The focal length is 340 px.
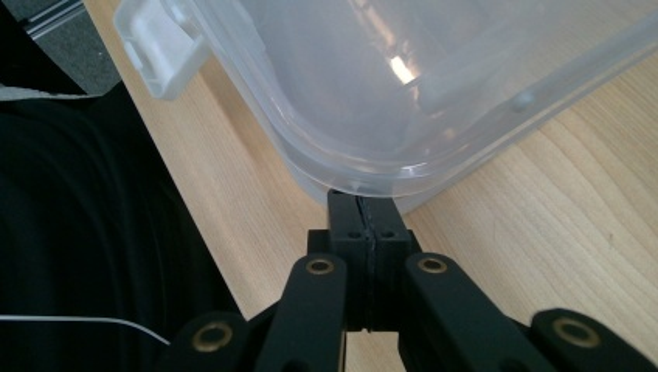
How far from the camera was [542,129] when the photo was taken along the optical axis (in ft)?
0.73

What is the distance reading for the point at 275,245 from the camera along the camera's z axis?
226 mm

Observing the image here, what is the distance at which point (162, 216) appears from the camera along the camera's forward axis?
278mm

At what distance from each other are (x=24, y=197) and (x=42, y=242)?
0.03 m

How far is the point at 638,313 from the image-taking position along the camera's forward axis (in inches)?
7.58

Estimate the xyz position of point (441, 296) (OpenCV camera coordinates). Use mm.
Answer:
(20, 20, 60)

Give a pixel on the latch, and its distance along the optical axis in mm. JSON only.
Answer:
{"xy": [159, 50], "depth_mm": 193}

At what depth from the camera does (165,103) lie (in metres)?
0.26

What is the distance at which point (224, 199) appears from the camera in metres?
0.24

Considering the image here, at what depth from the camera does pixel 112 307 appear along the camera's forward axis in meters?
0.23

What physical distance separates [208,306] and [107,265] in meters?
0.08

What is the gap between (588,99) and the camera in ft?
0.74

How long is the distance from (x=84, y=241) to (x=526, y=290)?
29.3cm

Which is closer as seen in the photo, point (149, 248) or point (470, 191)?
point (470, 191)

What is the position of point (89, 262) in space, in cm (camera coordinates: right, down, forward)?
(-16.4, 5.3, 23.0)

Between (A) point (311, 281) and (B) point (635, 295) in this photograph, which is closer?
(A) point (311, 281)

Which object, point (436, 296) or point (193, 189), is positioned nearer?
point (436, 296)

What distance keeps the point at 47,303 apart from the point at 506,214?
291mm
